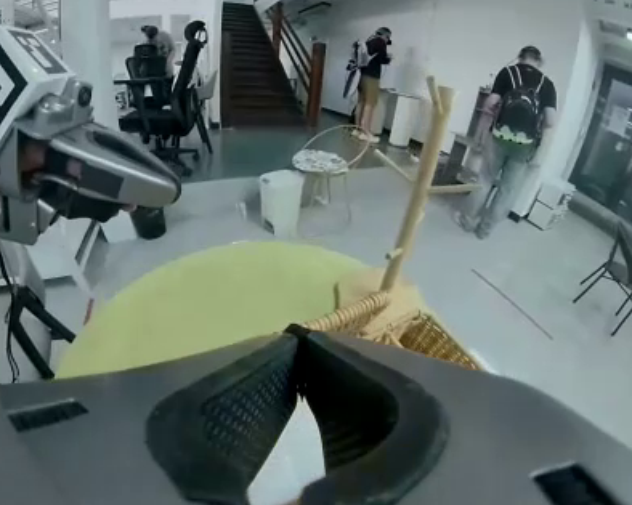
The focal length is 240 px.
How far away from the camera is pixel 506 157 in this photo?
5.151ft

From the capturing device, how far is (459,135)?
230.6cm

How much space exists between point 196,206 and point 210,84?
3.857 feet

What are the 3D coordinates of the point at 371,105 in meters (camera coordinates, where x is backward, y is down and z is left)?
(-2.881, -1.999, -0.783)

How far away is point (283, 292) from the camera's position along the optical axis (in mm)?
422

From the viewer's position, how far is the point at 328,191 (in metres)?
2.01

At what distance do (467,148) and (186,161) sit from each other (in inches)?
124.55

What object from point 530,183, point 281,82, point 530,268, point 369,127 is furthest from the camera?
point 281,82

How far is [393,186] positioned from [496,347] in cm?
184.6

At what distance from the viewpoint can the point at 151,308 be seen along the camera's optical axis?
0.35m

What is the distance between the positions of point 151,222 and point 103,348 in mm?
1420

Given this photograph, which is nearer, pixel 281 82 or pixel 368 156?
pixel 368 156

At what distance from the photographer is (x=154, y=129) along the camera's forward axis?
1390 millimetres

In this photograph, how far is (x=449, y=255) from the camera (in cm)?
176.9

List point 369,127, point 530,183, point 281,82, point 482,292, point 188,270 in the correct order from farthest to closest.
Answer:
point 281,82 > point 369,127 > point 530,183 > point 482,292 > point 188,270

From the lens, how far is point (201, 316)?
1.192ft

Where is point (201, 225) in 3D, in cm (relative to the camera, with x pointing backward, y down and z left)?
(-169.9, -18.8, 86.3)

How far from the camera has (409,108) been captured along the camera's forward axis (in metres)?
2.72

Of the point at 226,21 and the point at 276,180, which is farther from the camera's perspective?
the point at 226,21

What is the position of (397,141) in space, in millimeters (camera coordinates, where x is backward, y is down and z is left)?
(-3074, -1529, -1160)

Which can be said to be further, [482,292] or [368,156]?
[368,156]

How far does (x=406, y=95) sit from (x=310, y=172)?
2388 millimetres

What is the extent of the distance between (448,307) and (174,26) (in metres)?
7.56
